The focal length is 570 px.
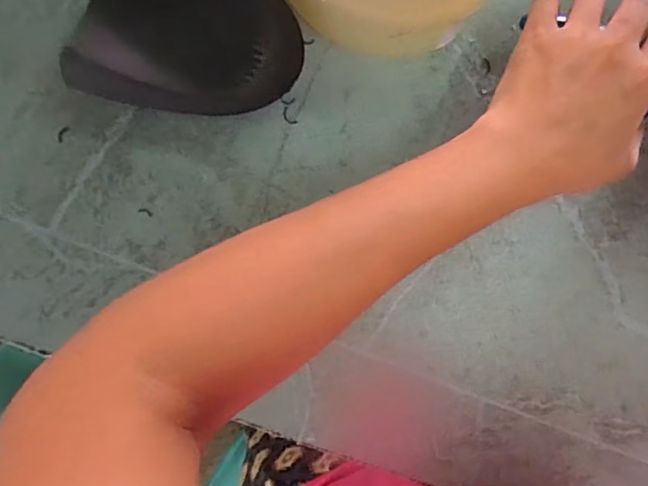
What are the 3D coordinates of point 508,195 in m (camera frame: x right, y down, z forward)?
(0.087, -0.022, 0.261)

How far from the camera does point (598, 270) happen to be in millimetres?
349

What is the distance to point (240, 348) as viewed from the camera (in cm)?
21.6

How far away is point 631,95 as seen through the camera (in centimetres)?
26.2

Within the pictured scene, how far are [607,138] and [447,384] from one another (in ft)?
0.574

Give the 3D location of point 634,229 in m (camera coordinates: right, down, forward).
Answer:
(0.203, -0.009, 0.349)

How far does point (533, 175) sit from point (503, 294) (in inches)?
4.23

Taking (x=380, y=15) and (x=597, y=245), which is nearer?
(x=380, y=15)

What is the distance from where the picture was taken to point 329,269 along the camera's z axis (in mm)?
239

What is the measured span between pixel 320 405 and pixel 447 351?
85 millimetres

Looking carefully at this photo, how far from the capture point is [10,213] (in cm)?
34.3

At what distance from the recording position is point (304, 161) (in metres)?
0.342

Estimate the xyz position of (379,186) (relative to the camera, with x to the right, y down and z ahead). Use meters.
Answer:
(0.025, -0.025, 0.250)

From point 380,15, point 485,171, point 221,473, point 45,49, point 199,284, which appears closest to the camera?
point 199,284

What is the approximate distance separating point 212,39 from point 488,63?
16.0cm

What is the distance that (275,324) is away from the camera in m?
0.226

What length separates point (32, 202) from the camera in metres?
0.343

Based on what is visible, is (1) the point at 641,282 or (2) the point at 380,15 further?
(1) the point at 641,282

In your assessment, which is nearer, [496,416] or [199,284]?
[199,284]

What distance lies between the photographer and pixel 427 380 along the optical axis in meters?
0.348

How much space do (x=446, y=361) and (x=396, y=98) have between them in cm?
16.5

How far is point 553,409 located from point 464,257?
117 millimetres

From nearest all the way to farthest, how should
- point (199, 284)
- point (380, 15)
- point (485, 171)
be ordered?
point (199, 284)
point (485, 171)
point (380, 15)
